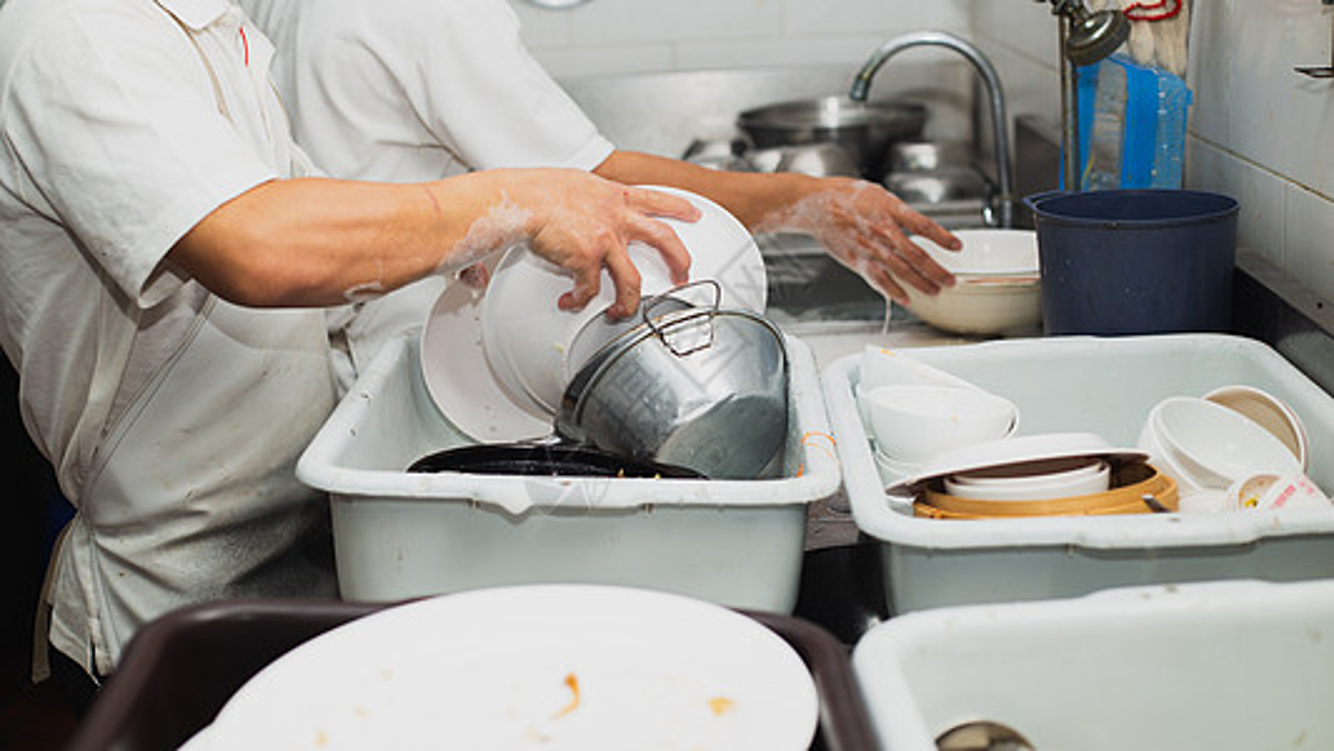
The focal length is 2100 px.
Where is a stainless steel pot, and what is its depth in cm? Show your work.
Pixel: (687, 391)
Opposite edges: (561, 401), (787, 386)
Apparent size = √((787 − 561)² + (401 − 386)²) = 226 px
True size ≈ 19.7 cm
Depth = focal length × true size ÷ apparent size = 2100 × 19.7 ÷ 226 = 183.1 cm
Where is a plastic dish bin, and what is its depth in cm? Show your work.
Pixel: (554, 514)
Opposite edges: (299, 474), (804, 524)
Apparent size = √((804 − 299)² + (524 − 474)²) = 507 px
True size ≈ 42.2 cm
Depth = focal length × true size ÷ apparent size = 2100 × 42.2 ÷ 507 = 174.8 cm
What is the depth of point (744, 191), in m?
2.513
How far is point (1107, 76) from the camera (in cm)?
229.0
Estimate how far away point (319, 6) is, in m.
2.320
